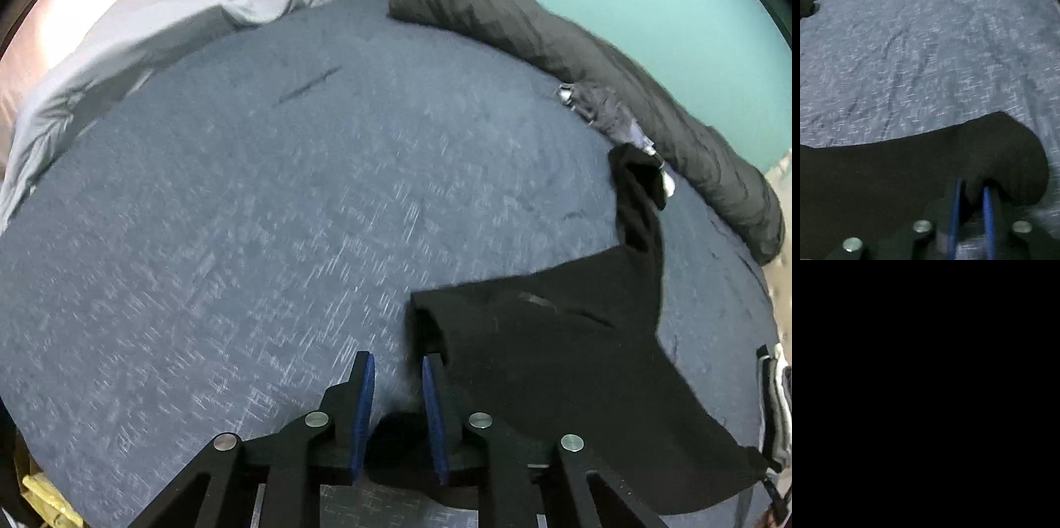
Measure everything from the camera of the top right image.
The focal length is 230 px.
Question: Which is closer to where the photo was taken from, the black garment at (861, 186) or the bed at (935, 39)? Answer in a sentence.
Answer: Between the black garment at (861, 186) and the bed at (935, 39), the one that comes first in depth is the black garment.

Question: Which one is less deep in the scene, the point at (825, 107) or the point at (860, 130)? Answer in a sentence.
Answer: Between the point at (825, 107) and the point at (860, 130), the lens is nearest to the point at (860, 130).

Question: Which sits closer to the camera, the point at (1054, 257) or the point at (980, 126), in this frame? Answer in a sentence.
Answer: Between the point at (980, 126) and the point at (1054, 257), the nearer to the camera turns out to be the point at (1054, 257).

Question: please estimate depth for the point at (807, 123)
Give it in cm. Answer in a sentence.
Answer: The point at (807, 123) appears at a camera distance of 29.8 cm.

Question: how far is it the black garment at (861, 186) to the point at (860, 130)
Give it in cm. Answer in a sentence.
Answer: The straight-line distance between the black garment at (861, 186) and the point at (860, 130) is 8.4 cm.

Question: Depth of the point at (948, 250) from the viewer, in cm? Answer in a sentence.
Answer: Along the camera's viewing axis, the point at (948, 250) is 7.1 cm out.

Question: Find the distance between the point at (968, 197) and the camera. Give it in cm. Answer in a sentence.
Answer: In camera coordinates, the point at (968, 197) has a depth of 11.4 cm.

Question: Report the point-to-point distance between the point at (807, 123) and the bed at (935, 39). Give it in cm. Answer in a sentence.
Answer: Measured point to point, the point at (807, 123) and the bed at (935, 39) are 21.9 cm apart.

